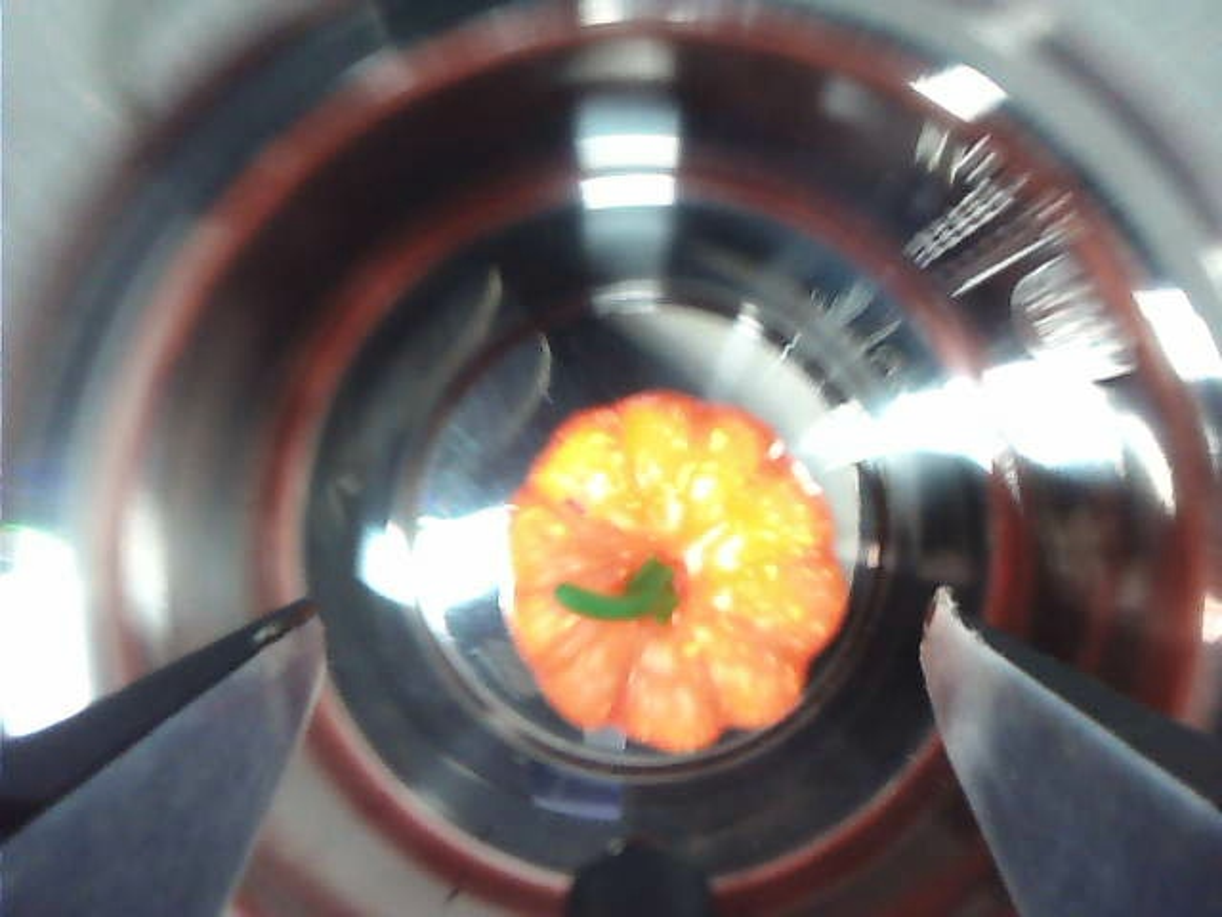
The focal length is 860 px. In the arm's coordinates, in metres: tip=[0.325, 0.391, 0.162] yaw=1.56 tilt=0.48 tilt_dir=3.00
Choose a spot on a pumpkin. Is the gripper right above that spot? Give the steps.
Pumpkin: at (680, 568)
Where the gripper would land: (612, 606)
Error right in the image ≈ 0.014 m
Error up in the image ≈ 0.007 m
Image right, in the arm's axes = (cos(yaw), sin(yaw)) = (cos(1.56), sin(1.56)) = (0.011, 1.000)
Image up, in the arm's axes = (-sin(yaw), cos(yaw)) = (-1.000, 0.011)
Move = error right × image right + error up × image up = 0.014 × (0.011, 1.000) + 0.007 × (-1.000, 0.011) = (-0.007, 0.014) m
Target = tip + move = (0.325, 0.391) + (-0.007, 0.014) = (0.318, 0.405) m
Distance to move = √((-0.007)² + 0.014²) = 0.016 m
Lined up (within 0.02 m)? 0.016 < 0.02, so yes
